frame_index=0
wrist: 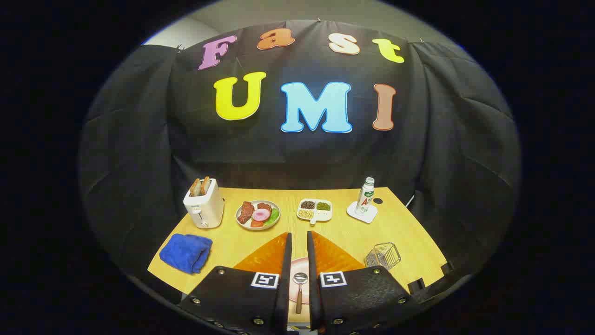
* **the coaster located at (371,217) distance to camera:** 0.613 m
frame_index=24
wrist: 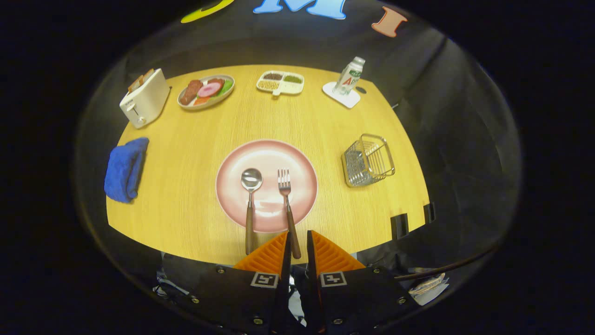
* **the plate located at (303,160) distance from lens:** 0.321 m
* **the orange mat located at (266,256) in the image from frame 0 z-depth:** 0.093 m
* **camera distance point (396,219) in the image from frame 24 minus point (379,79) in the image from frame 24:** -0.286 m
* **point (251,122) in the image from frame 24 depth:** 0.355 m
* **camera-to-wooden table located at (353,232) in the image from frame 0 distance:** 0.534 m
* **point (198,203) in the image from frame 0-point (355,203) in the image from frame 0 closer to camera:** point (198,203) in the image from frame 0
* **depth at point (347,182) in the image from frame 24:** 0.338 m
